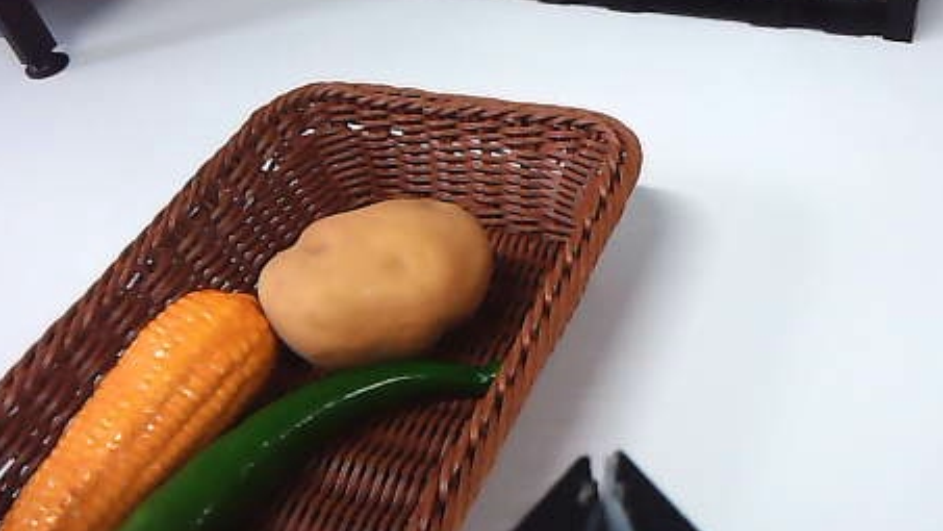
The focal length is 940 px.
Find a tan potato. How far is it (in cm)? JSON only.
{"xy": [377, 280], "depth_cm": 35.5}
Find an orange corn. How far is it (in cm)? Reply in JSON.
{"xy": [136, 436], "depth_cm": 33.4}
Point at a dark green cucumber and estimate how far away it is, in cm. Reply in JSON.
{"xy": [255, 467], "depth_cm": 33.5}
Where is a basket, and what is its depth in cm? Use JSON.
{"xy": [429, 490], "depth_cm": 29.2}
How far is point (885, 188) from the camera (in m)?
0.463
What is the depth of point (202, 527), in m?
0.317
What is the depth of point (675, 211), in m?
0.471
